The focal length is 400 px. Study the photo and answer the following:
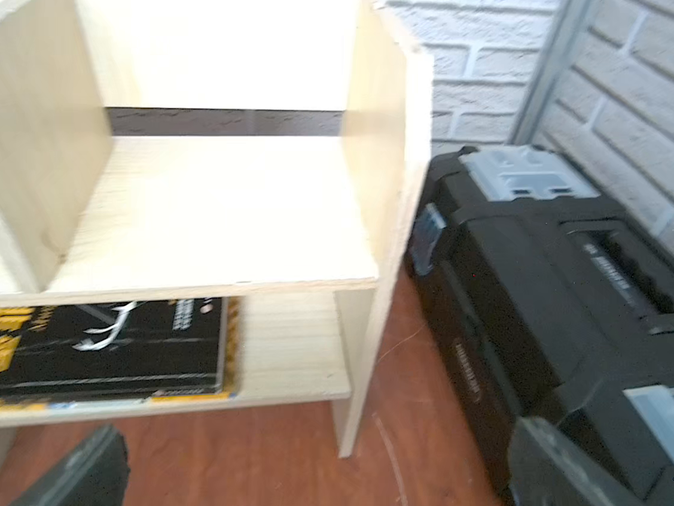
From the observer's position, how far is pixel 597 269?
385 mm

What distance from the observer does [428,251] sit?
0.496 metres

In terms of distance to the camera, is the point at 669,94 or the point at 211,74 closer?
the point at 211,74

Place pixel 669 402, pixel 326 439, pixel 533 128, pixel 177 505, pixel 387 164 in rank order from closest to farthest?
pixel 387 164 → pixel 669 402 → pixel 177 505 → pixel 326 439 → pixel 533 128

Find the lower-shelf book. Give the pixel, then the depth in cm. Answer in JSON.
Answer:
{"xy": [65, 354], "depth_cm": 29.9}

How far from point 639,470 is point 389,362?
262 mm

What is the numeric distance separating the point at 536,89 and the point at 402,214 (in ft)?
1.641

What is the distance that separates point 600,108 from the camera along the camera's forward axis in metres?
0.498

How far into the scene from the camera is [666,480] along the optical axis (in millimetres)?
261

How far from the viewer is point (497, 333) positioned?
38.0 cm

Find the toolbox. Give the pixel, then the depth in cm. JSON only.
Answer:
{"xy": [606, 311], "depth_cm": 34.9}

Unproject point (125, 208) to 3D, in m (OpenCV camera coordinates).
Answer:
(-0.140, -0.028, 0.262)

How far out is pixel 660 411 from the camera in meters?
0.290

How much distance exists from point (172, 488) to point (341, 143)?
1.086ft

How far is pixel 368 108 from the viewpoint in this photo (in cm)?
25.5

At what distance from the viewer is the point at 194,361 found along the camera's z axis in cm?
30.3

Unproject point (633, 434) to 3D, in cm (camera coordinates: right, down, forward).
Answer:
(19.4, 10.9, 28.0)

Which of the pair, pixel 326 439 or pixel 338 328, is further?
pixel 326 439

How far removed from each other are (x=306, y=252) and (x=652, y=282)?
0.341 metres
